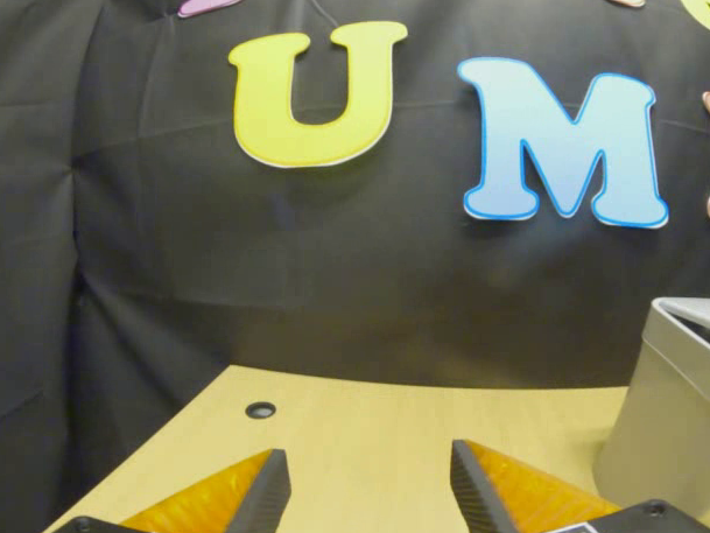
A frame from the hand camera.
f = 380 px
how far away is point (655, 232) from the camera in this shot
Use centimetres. 52.5
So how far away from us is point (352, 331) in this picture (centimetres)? 72.1
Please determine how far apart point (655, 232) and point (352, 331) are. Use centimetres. 63.5
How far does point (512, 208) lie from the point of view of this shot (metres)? 0.608
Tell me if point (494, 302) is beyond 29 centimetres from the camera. Yes
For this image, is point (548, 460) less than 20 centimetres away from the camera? No
